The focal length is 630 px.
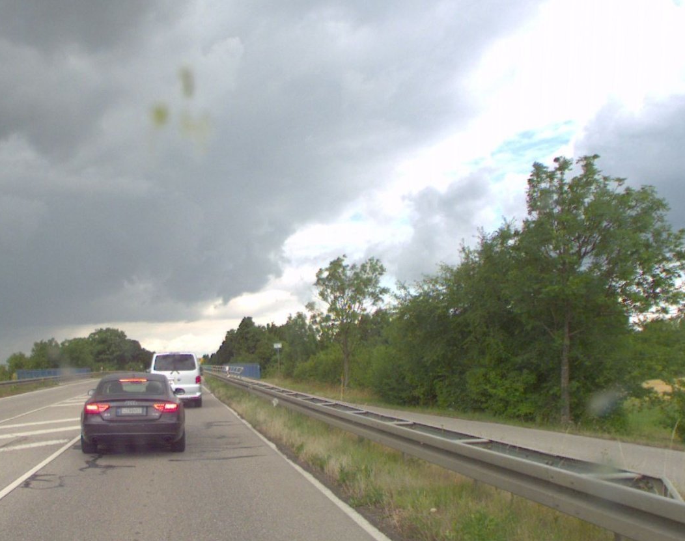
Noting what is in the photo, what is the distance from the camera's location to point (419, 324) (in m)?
20.7

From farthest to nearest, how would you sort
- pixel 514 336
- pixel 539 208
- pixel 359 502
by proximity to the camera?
pixel 514 336, pixel 539 208, pixel 359 502

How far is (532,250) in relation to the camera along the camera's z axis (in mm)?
15126

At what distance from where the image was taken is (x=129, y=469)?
849 centimetres

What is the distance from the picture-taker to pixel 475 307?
1796 centimetres

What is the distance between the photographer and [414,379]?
22.1 meters

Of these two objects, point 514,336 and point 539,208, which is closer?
point 539,208

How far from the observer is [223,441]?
1192cm

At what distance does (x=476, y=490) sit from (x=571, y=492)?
1.91m

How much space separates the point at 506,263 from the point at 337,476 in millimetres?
10654

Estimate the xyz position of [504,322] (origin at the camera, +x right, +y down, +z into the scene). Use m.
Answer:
(4.12, 1.50, 18.95)

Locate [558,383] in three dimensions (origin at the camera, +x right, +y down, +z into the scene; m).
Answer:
(4.79, 2.72, 16.53)

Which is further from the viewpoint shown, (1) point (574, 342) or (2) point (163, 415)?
(1) point (574, 342)

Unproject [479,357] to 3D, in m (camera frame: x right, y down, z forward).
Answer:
(3.57, 2.47, 19.10)

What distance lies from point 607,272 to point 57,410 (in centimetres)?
1626

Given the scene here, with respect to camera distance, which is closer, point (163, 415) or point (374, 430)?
point (374, 430)

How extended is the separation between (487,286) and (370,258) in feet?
44.3

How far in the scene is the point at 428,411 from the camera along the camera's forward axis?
18.9 m

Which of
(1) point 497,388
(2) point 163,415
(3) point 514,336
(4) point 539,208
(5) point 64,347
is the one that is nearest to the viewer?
(2) point 163,415

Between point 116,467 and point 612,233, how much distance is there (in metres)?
10.8

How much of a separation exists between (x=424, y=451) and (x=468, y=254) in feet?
39.4

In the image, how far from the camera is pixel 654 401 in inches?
617

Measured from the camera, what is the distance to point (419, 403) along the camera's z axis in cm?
2271
